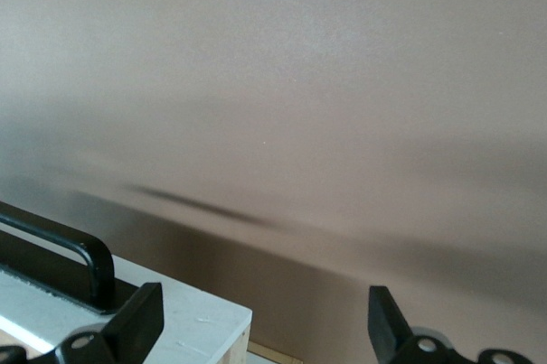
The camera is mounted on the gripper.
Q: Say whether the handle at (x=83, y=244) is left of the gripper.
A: yes
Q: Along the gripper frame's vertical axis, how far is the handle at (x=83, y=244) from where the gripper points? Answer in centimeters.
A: up: 0.8 centimetres
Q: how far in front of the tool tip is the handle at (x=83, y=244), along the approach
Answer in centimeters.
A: 4.4 centimetres
